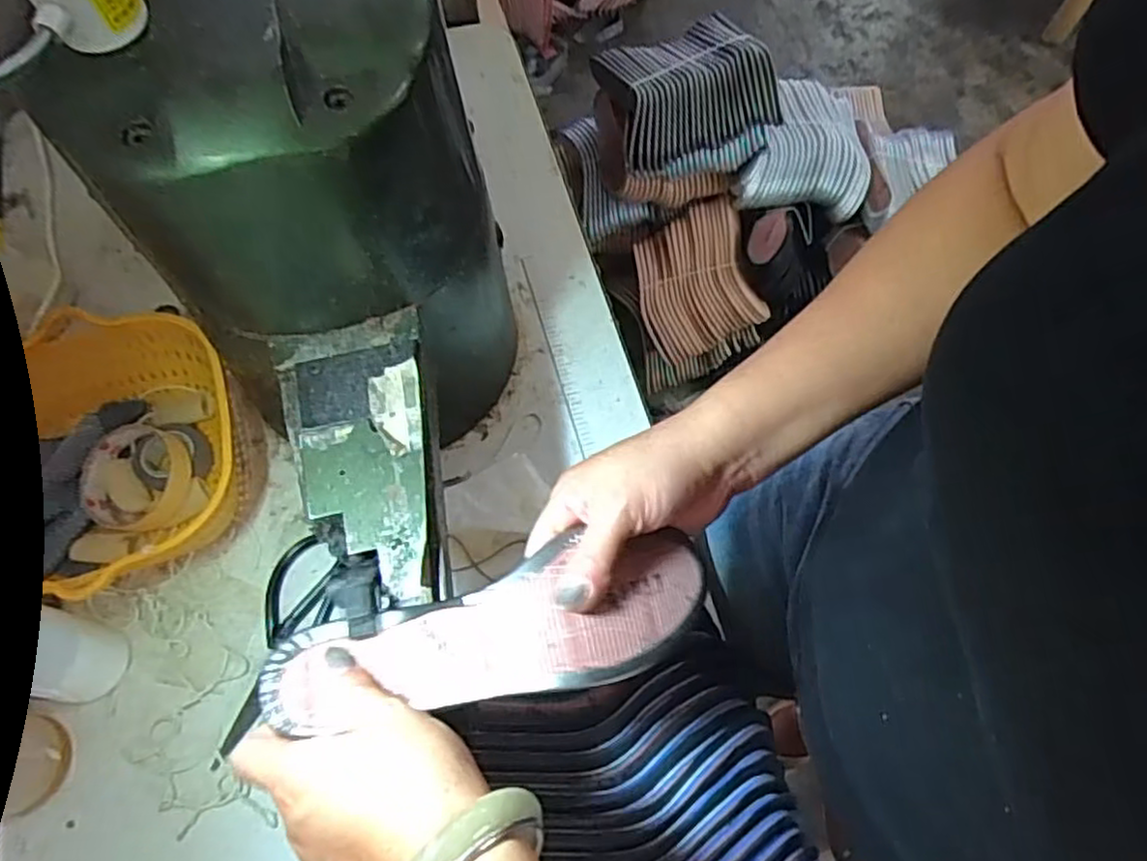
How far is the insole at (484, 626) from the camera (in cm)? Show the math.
Edges: (265, 667), (705, 589)
Real size ≈ 22.7 cm
Apparent size = sqrt((705 - 265)^2 + (667 - 589)^2) = 447 px
Focal length ≈ 720 px
Distance from the camera = focal length * real size / apparent size = 720 * 22.7 / 447 = 36.6 cm
